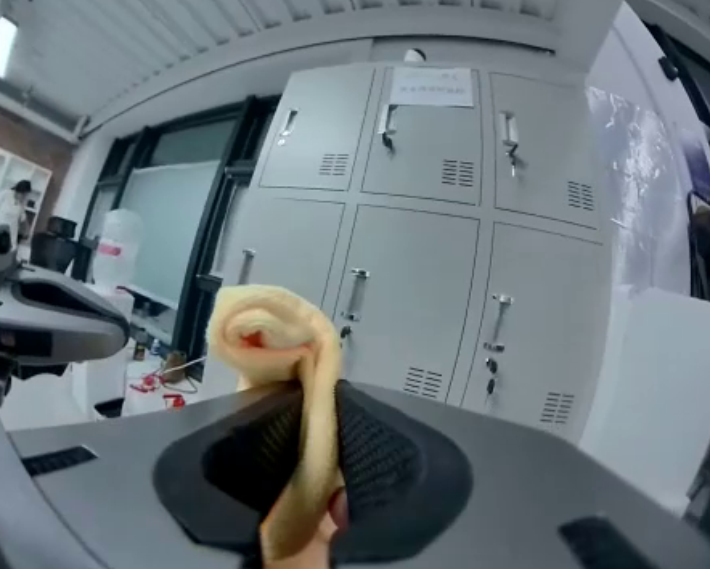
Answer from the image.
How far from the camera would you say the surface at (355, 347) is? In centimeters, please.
approximately 50.2 cm
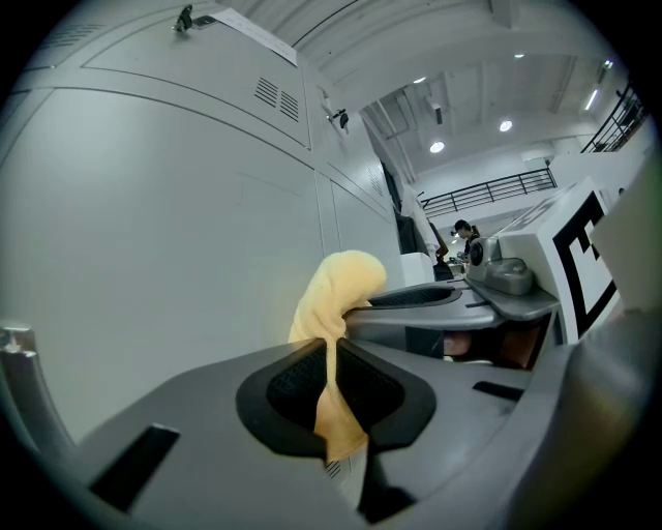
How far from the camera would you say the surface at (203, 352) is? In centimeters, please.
approximately 6.3 cm
